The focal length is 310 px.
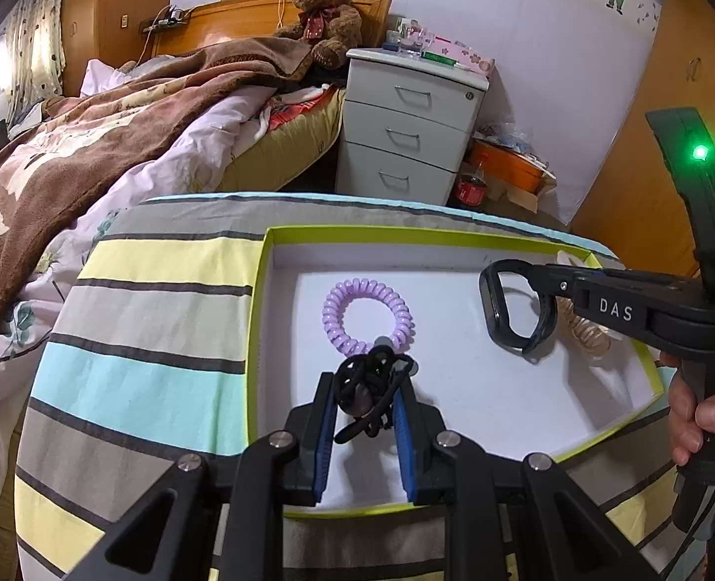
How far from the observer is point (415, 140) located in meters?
0.823

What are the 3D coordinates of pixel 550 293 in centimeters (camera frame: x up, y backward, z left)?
(-0.1, -16.9, -12.5)

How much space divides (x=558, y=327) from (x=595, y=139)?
129.7cm

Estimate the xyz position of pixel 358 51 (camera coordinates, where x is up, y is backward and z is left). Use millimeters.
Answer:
(682, -669, -1)

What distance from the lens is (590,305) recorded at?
0.116m

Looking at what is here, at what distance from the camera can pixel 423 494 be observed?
60mm

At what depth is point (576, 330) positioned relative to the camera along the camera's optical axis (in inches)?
7.43

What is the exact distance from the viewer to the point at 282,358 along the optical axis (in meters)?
0.155

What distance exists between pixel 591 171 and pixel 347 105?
108.6 centimetres

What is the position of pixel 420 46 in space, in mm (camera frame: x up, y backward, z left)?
(824, -765, -207)

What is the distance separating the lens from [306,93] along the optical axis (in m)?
0.771

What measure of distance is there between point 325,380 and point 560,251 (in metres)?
0.219

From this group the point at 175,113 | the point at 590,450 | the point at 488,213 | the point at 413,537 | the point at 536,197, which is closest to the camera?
the point at 413,537

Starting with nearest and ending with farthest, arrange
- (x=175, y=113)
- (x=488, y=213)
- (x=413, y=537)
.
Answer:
1. (x=413, y=537)
2. (x=175, y=113)
3. (x=488, y=213)

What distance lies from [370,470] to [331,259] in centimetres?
12.9

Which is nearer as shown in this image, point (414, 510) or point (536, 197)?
point (414, 510)

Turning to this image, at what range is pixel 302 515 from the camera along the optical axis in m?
0.084

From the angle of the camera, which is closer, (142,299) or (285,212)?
(142,299)

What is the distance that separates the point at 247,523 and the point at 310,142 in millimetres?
874

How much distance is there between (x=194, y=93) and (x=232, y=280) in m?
0.661

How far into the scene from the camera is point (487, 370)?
166 mm

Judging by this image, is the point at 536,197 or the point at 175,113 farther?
the point at 536,197

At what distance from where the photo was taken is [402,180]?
3.084 ft
